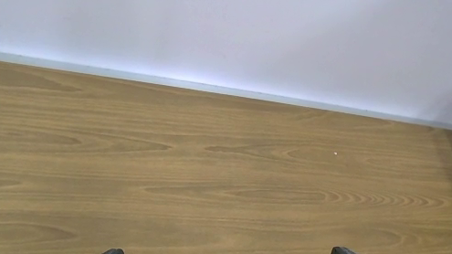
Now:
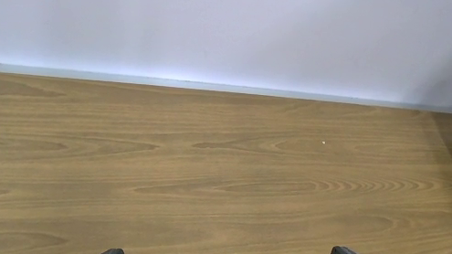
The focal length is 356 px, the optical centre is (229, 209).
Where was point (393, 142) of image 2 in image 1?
[404, 157]
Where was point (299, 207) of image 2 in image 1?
[307, 217]
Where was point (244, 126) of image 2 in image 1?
[257, 132]
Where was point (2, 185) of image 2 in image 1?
[14, 176]
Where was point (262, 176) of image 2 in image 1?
[272, 183]
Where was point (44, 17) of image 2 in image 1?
[66, 13]
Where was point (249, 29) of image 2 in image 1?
[269, 36]
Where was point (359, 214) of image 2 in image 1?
[367, 227]
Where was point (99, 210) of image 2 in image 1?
[108, 207]
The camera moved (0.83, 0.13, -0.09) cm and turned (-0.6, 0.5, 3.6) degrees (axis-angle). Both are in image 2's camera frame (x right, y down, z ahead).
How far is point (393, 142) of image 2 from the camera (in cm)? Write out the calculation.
Same point in image 1: (404, 157)
Lens distortion: small
Corrected for the turn = (404, 157) rotated by (0.6, -0.5, -3.6) degrees = (397, 143)
Parallax in x = 397 - 393 = 4 px, too small to triangulate
Depth by eye ≈ 65.0 cm
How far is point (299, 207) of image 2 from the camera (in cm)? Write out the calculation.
Same point in image 1: (307, 217)
Lens distortion: small
Corrected for the turn = (307, 217) rotated by (0.6, -0.5, -3.6) degrees = (304, 208)
Parallax in x = 304 - 299 = 5 px, too small to triangulate
Depth by eye ≈ 52.6 cm
